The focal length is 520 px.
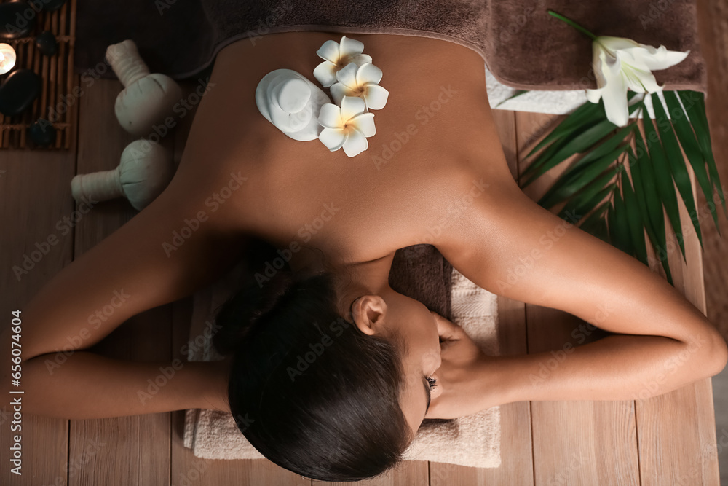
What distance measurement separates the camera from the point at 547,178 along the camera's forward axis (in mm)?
1227

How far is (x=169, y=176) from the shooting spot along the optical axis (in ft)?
3.54

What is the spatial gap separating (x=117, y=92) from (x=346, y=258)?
2.40ft

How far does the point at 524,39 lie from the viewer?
3.76 feet

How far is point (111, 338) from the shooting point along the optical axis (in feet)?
3.59

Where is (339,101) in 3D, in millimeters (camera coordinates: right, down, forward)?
(-39, -224, 823)

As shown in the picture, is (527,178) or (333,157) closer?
(333,157)

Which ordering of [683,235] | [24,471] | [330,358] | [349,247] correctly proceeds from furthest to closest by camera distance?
[683,235] > [24,471] > [349,247] > [330,358]

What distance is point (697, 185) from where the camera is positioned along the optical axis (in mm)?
1303

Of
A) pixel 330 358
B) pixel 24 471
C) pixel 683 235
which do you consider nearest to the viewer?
pixel 330 358

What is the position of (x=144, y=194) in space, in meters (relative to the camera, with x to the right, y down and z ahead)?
(-0.44, -0.10, 1.05)

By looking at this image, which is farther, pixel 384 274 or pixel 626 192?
pixel 626 192

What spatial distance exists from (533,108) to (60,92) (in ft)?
3.54

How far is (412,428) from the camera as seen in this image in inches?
31.0

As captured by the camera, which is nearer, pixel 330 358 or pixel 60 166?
pixel 330 358

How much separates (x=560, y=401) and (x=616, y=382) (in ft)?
0.53

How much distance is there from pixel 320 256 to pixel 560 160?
0.67 meters

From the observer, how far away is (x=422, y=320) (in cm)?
85

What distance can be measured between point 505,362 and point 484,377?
0.20ft

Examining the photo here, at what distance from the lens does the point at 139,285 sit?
897mm

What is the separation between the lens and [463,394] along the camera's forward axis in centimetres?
104

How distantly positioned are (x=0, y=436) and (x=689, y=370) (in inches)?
54.6

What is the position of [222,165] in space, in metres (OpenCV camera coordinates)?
(-0.23, -0.13, 0.86)
